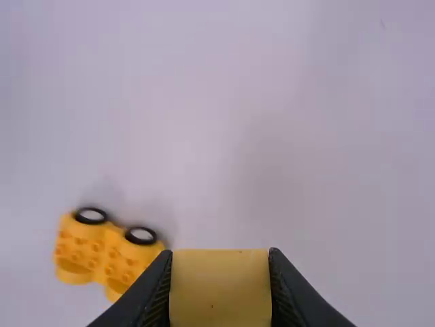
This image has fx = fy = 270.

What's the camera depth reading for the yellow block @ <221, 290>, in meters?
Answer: 0.083 m
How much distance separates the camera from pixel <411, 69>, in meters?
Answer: 0.191 m
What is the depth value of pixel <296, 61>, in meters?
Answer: 0.201 m
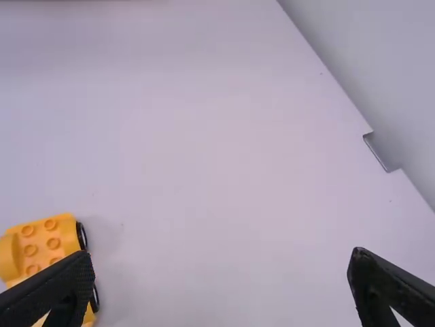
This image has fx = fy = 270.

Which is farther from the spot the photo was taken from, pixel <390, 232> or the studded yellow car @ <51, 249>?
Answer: pixel <390, 232>
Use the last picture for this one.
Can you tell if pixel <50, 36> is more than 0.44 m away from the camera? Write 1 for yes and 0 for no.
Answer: 0
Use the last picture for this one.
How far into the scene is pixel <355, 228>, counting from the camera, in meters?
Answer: 0.316 m
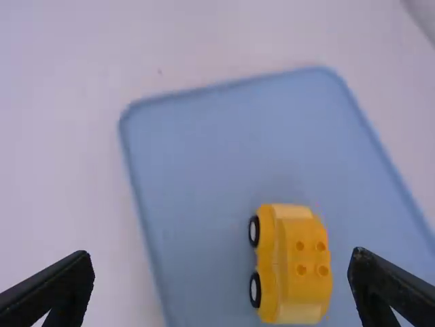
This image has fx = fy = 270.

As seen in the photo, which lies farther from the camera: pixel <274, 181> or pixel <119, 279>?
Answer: pixel <274, 181>
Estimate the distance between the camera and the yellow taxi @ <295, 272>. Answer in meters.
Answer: 0.172 m
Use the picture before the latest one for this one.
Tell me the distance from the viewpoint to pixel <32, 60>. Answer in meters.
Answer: 0.315 m
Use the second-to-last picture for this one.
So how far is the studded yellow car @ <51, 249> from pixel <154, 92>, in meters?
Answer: 0.211 m
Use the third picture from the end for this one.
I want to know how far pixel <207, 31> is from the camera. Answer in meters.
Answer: 0.207 m
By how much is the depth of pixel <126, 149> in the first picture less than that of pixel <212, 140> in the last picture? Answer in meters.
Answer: 0.038 m
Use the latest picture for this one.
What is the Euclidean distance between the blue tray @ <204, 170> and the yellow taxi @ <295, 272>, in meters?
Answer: 0.122 m
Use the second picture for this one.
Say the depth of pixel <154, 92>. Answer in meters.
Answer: 0.337 m
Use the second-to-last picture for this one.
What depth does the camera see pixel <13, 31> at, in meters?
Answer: 0.328 m
